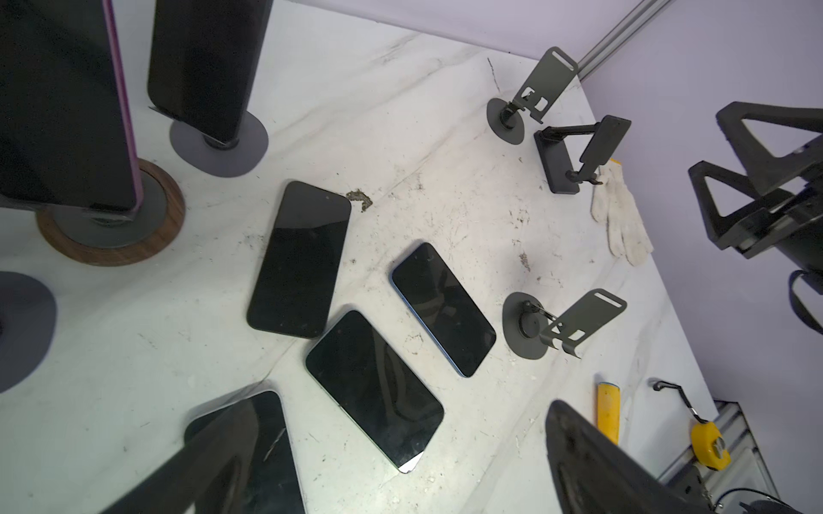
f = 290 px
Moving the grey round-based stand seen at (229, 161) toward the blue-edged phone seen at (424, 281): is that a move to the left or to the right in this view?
Right

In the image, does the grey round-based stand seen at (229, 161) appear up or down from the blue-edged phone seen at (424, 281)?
Up

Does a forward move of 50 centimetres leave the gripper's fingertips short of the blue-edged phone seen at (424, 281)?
No

